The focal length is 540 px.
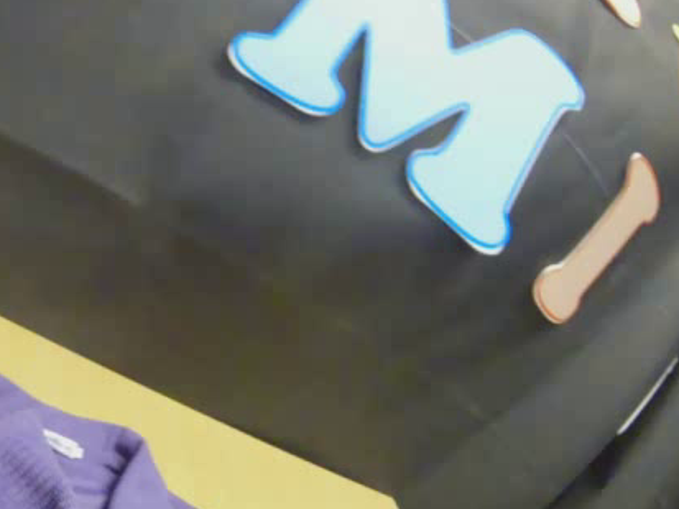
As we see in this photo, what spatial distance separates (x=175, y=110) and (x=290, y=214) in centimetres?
16.8

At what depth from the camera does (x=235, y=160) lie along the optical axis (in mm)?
527

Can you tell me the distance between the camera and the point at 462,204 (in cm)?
62.6

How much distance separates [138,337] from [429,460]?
1.807 feet

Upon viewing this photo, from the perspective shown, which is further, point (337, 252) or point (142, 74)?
point (337, 252)

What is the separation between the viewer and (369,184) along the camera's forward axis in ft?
1.895

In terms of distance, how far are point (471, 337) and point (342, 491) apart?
321mm

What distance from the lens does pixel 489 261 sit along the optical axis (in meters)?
0.687

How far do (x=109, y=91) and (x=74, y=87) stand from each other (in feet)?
0.114

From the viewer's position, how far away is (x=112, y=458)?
15.24 inches

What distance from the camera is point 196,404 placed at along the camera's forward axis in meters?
0.622

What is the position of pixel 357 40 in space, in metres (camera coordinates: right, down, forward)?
(0.048, -0.260, 0.545)

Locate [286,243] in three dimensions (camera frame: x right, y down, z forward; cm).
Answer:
(-5.7, -1.2, 57.2)

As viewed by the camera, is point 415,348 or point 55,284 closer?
point 55,284

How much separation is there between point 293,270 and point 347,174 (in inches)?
5.25

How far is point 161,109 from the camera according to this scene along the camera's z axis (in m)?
0.491

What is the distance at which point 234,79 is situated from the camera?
0.513 meters

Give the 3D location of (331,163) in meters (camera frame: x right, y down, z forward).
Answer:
(-0.003, -0.106, 0.555)

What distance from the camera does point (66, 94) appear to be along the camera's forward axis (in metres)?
0.450

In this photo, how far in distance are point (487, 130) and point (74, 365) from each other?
581 mm

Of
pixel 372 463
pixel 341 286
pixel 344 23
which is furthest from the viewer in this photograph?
pixel 372 463

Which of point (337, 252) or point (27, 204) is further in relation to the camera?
point (337, 252)

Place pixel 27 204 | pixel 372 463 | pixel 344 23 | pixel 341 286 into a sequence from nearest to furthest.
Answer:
pixel 27 204
pixel 344 23
pixel 341 286
pixel 372 463
